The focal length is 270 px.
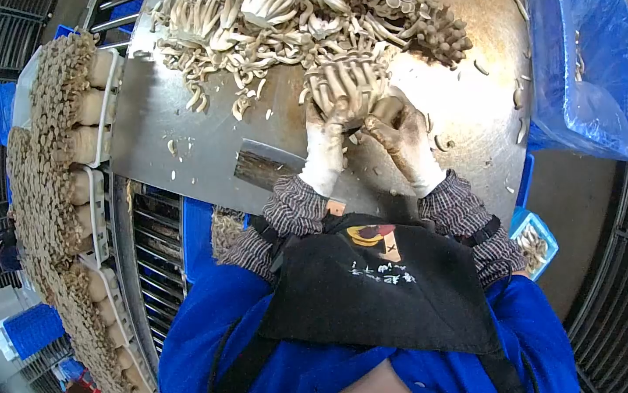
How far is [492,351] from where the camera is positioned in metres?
0.18

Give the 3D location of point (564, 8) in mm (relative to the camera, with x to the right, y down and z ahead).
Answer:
(591, -438, 296)

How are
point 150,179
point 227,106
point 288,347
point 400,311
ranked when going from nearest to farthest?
1. point 288,347
2. point 400,311
3. point 227,106
4. point 150,179

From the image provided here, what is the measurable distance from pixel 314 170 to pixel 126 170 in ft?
2.42

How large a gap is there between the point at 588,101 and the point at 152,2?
1.37 m

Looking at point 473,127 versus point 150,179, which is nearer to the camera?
point 473,127

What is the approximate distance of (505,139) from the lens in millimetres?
532

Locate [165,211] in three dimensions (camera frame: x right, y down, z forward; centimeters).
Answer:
(-90.1, 11.0, 144.8)

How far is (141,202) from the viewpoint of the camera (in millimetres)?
1563

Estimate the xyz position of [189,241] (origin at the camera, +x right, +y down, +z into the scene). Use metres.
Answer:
(-0.713, 0.265, 1.410)

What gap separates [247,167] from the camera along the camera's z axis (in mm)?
664

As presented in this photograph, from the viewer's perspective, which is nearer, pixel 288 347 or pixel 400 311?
pixel 288 347

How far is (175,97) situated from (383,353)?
0.78 meters

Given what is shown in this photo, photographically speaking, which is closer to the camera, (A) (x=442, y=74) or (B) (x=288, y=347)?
(B) (x=288, y=347)

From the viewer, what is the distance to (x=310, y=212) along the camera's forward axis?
422mm

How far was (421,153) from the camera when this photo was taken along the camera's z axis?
0.35 metres

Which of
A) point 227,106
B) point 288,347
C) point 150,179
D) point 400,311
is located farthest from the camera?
point 150,179

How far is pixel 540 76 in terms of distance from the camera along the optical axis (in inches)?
16.72

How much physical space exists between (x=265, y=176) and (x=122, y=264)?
82.7cm

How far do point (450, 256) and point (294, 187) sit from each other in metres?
0.25

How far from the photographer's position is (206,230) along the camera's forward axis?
5.056 ft

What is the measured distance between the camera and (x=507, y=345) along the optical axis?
0.18 meters

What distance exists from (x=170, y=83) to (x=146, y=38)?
9.53 inches
